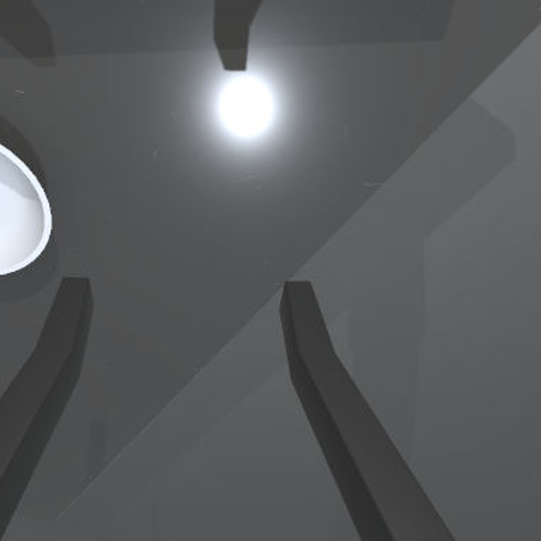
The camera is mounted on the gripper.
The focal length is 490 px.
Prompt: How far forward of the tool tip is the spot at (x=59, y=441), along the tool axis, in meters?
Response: 0.081m ahead.

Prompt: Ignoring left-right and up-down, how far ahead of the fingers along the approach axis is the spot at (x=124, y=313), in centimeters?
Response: Looks like 8.9cm.

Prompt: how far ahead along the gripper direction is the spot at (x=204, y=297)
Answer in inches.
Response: Still 3.6in.

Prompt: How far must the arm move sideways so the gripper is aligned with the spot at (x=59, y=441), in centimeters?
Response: Approximately 10.4cm to the left.

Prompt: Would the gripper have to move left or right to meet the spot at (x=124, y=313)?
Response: It's left for the spot at (x=124, y=313).

